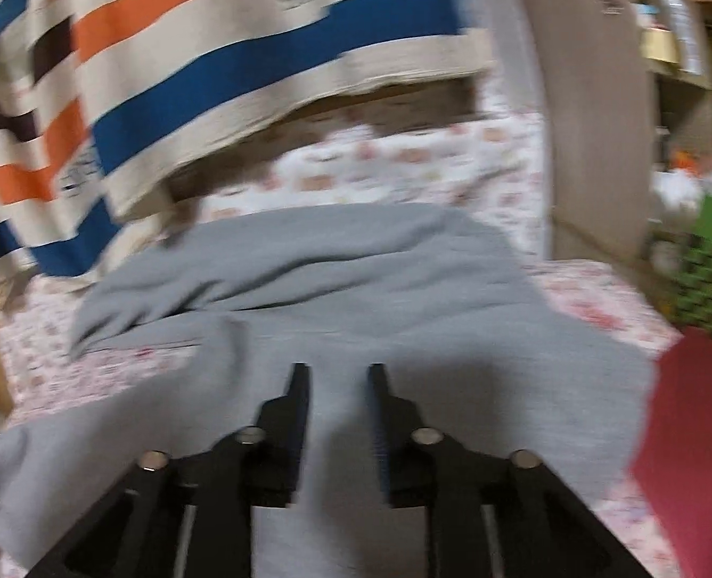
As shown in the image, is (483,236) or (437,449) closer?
(437,449)

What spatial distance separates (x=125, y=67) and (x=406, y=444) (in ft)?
1.33

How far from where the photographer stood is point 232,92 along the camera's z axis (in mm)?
288

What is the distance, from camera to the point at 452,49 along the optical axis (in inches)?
11.54

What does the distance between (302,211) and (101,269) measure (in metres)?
0.30

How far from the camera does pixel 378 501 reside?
16.3 centimetres

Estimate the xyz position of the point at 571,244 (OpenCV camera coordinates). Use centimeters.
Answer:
(35.6, -7.3, 45.1)

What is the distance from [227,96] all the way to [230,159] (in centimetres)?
10.8

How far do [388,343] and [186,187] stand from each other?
33.1 centimetres

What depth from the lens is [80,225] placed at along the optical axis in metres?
0.32

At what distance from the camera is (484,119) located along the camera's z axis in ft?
1.28

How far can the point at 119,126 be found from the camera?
0.24 m

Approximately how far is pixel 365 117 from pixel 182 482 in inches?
20.35

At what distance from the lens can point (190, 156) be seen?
0.31 meters

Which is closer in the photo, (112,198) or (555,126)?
(112,198)

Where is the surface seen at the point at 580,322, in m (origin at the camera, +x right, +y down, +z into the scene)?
(0.202, 0.030, 0.244)

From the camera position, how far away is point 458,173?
16.64 inches

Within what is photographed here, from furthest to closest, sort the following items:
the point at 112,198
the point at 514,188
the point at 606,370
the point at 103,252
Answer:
the point at 514,188, the point at 103,252, the point at 112,198, the point at 606,370

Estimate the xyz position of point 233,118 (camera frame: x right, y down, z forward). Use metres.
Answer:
(-0.130, -0.185, 0.301)

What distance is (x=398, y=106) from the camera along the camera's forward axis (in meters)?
0.46

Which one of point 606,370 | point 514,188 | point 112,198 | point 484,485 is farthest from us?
point 514,188

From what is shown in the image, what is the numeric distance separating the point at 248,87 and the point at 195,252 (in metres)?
0.22

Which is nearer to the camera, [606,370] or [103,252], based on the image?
[606,370]
